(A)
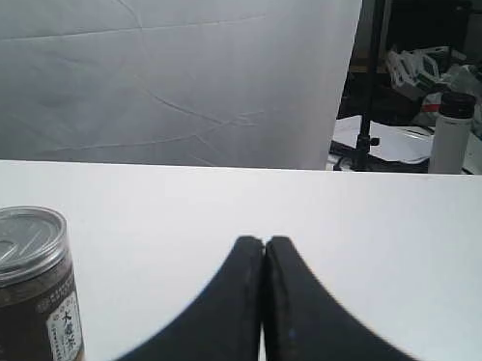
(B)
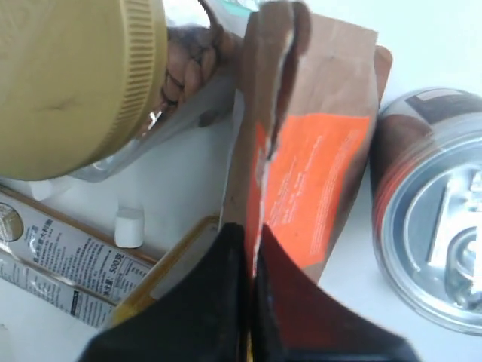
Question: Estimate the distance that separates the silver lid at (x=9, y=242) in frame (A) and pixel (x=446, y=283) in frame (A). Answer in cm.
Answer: 37.7 cm

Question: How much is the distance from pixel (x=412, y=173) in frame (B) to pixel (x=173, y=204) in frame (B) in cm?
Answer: 20.3 cm

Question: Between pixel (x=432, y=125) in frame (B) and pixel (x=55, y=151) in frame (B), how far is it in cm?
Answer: 12.6 cm

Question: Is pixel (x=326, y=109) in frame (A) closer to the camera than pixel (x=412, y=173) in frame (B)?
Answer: Nope

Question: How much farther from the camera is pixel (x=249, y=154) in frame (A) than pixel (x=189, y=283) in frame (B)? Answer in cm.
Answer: 96.7 cm

